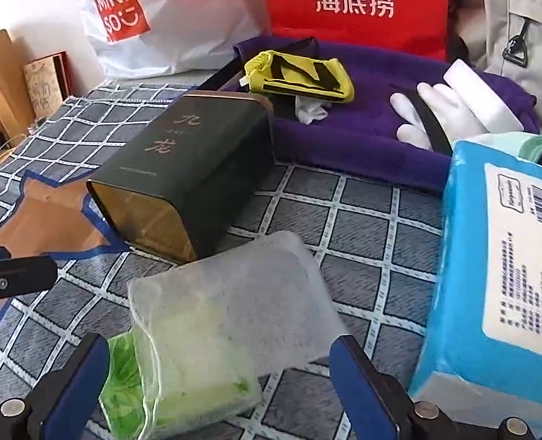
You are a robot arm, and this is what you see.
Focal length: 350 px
What's the range from the camera to the spot at (468, 301) (centimeters)? Number only.
Answer:
12.5
Camera distance of the spot at (152, 141) (centimeters)? Number only.
Answer:
21.1
Which is farther out, the spot at (471, 190) or the spot at (169, 127)?
Answer:
spot at (169, 127)
